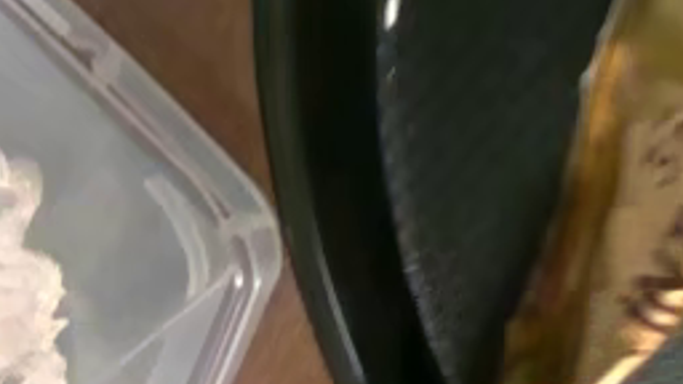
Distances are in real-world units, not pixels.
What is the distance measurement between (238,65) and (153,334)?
0.093 m

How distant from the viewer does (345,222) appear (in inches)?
7.42

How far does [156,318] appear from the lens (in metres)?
0.264

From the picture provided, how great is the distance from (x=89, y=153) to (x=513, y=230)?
0.418 ft

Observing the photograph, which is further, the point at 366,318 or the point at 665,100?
the point at 366,318

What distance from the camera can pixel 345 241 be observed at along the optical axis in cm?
18.9

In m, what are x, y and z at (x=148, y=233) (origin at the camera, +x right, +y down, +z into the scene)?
(-0.051, 0.011, 0.252)

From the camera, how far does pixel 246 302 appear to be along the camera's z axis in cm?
25.1

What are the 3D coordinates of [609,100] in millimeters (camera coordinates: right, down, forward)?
(43, -15, 133)

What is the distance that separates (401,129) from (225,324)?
100 mm

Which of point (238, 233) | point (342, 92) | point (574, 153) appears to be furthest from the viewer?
point (238, 233)

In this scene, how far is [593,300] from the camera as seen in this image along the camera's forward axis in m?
0.135

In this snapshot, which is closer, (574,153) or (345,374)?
(574,153)

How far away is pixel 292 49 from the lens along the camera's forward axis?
0.556 feet

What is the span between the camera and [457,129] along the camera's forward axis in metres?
0.178

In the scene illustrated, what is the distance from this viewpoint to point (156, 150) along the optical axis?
0.781ft

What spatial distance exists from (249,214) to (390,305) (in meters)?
0.048

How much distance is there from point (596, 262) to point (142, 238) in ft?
0.497

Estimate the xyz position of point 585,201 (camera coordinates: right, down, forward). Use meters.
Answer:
(0.042, 0.002, 0.145)

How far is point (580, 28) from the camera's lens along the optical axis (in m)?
0.150

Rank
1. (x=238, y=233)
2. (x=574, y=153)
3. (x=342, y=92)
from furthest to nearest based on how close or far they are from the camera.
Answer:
(x=238, y=233), (x=342, y=92), (x=574, y=153)

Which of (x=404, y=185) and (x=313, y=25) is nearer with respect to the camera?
(x=313, y=25)

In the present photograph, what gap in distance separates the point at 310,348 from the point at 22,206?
92mm
